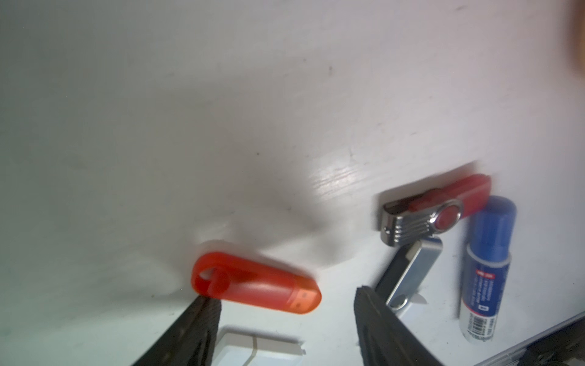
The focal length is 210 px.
Check the wrist cam and decide if the hand goes up or down to aim at the red usb flash drive at pixel [253, 282].
up
How far up or down in the gripper frame must the TCP shift to be aligned with the red swivel drive at pixel [437, 212]?
up 3.5 cm
left or right of the jaws: the black-and-silver swivel drive at pixel [408, 276]
right
the move, not forward, that aims the claw at the white drive at pixel [259, 351]?
left 1.8 cm, then down 4.3 cm
Robot, how far are your fingertips from the blue marker at pixel [487, 262]?
about 11.3 cm
Which way should I jog the tool to line it up with the red swivel drive at pixel [437, 212], left or right?
right
left or right of the gripper, the red usb flash drive at pixel [253, 282]?
left
